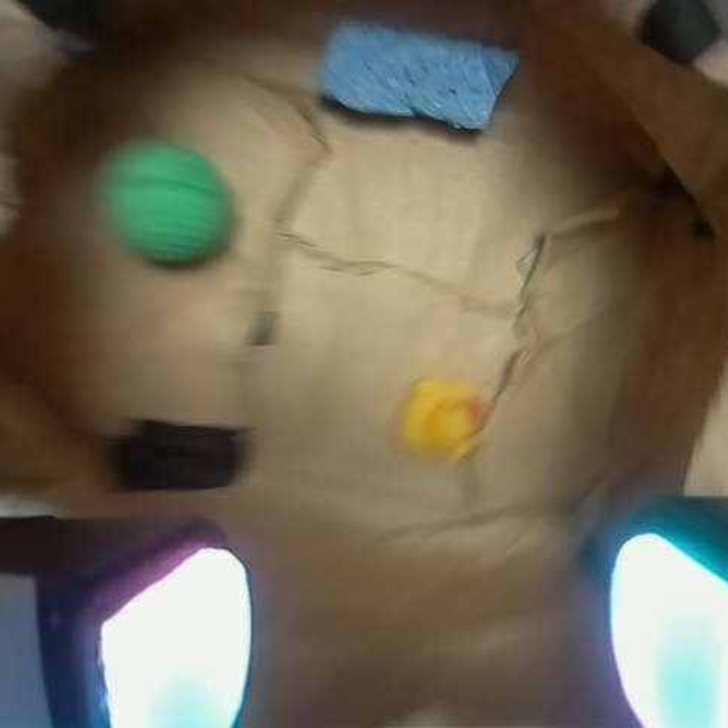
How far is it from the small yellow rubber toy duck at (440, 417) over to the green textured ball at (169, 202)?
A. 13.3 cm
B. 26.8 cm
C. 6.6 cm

A

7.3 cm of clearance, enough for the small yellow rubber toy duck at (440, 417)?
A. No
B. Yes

B

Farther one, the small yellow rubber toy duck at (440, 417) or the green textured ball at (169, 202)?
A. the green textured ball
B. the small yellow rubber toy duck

B

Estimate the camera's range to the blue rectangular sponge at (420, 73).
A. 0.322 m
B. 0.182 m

B

